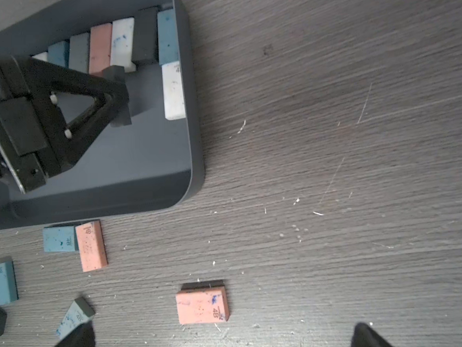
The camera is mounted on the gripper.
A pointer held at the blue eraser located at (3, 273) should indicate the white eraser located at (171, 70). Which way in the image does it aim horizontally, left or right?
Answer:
Right
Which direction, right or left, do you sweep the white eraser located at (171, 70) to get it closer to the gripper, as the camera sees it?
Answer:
Right
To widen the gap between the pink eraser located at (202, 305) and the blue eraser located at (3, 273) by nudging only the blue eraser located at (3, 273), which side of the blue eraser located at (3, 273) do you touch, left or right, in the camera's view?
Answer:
Right
